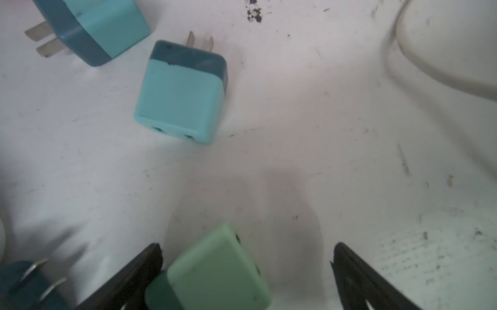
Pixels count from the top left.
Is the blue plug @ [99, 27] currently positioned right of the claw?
no
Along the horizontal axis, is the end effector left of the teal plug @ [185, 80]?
no
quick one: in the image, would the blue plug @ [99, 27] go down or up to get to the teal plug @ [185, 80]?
down
